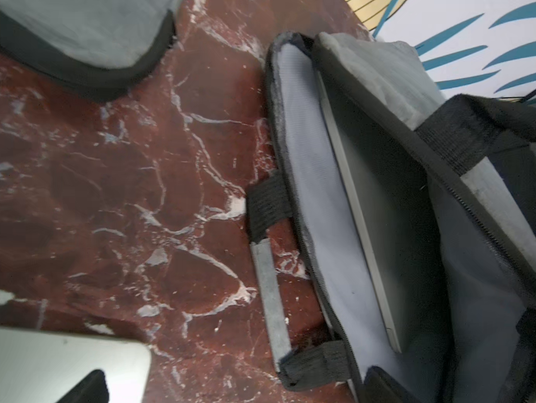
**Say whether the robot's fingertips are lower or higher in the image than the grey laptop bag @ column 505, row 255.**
lower

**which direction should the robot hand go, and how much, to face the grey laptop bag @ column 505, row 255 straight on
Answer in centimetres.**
right 16.6, up 0.4

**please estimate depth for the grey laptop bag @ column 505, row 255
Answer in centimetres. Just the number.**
15.9

